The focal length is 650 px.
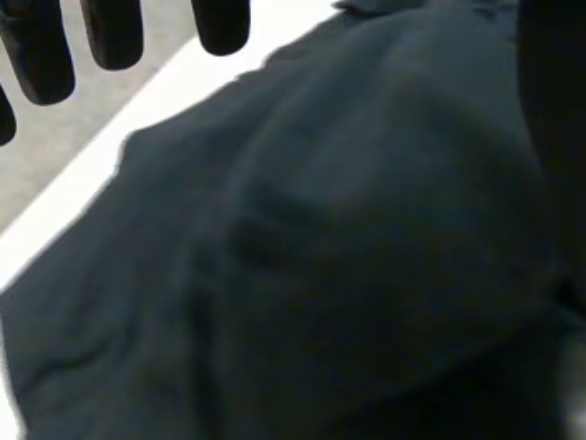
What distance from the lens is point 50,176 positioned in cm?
74.8

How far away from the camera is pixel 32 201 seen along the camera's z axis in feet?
2.38

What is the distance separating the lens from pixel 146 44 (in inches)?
34.41

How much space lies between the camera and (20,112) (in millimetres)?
731

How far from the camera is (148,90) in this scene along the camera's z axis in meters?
0.80

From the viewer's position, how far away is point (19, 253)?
564 mm
